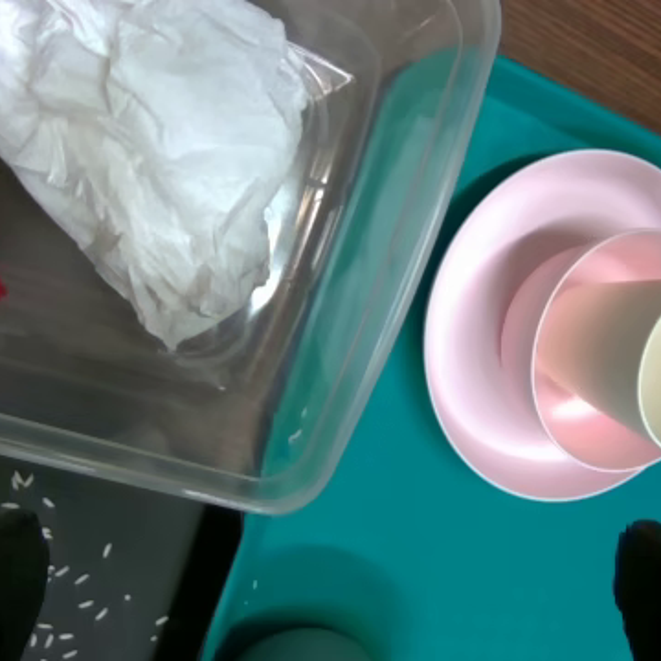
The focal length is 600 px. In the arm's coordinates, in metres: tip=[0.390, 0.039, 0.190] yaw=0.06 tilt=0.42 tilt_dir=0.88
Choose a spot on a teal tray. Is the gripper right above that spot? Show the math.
Teal tray: at (452, 570)
Going straight down, the gripper lands at: (212, 344)
Offset right in the image ≈ 0.133 m
Offset up in the image ≈ -0.138 m
Image right, in the arm's axes = (cos(yaw), sin(yaw)) = (cos(0.06), sin(0.06)) = (0.998, 0.060)
Image up, in the arm's axes = (-sin(yaw), cos(yaw)) = (-0.060, 0.998)
Move = offset right × image right + offset up × image up = 0.133 × (0.998, 0.060) + (-0.138) × (-0.060, 0.998) = (0.141, -0.130) m
New position = tip + move = (0.390, 0.039) + (0.141, -0.130) = (0.531, -0.091) m
Length of the move = √(0.141² + (-0.130)²) = 0.192 m
Lined up (within 0.02 m)? 0.192 ≥ 0.02, so no
